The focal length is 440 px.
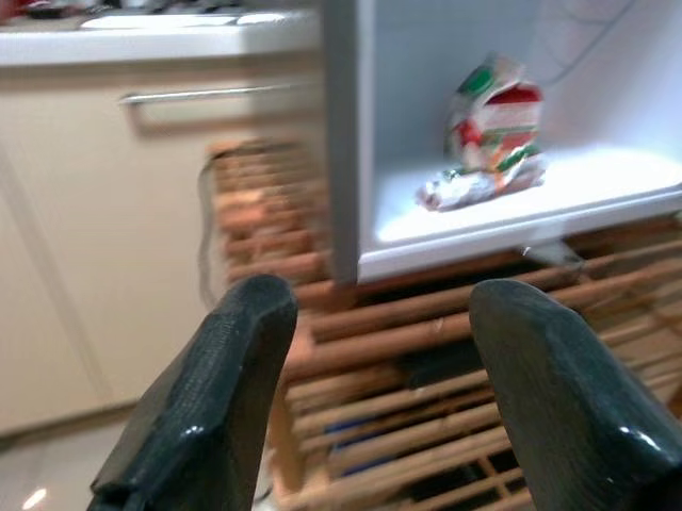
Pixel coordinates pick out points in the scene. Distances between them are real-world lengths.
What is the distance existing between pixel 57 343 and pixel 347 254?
0.71 m

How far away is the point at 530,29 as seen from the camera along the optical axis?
0.49 m

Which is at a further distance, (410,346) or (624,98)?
(624,98)

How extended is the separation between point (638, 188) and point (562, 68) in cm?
19.9

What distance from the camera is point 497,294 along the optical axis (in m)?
0.09

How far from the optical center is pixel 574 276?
39.0cm

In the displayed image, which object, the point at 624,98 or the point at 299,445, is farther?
the point at 624,98

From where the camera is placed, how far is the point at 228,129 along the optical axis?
0.67m

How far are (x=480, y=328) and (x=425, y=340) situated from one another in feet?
0.74

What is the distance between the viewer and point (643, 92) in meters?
0.47

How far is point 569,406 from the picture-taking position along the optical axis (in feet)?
0.21

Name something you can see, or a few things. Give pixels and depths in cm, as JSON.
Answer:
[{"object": "carton", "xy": [492, 111], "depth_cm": 42.8}]

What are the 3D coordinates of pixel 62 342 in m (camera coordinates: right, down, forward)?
(-0.517, 0.160, 0.797)

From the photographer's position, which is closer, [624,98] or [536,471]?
[536,471]

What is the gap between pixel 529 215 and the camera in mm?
390

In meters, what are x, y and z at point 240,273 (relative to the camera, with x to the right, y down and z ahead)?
(-0.092, 0.016, 0.387)

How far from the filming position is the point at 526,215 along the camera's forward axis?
38.9 cm

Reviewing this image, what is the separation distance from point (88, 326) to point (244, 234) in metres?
0.51
